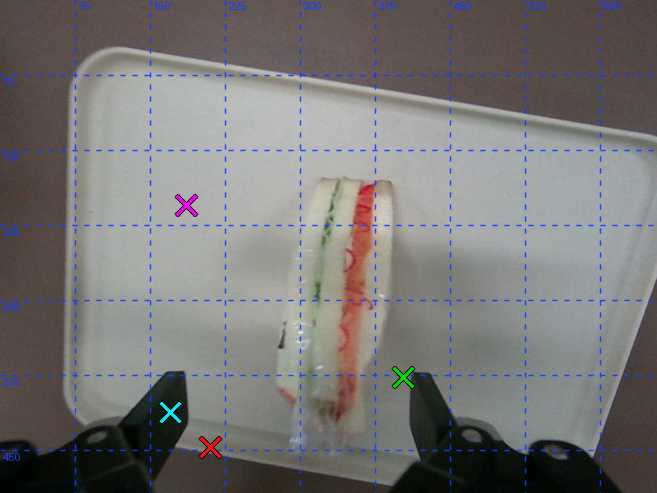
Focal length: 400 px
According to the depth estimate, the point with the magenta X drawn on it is twenty-six centimetres from the camera.
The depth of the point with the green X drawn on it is twenty-eight centimetres.
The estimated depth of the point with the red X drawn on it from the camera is thirty centimetres.
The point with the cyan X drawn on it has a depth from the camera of fourteen centimetres.
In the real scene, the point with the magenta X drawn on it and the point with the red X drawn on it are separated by eighteen centimetres, point to point.
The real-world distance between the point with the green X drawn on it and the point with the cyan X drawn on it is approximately eighteen centimetres.
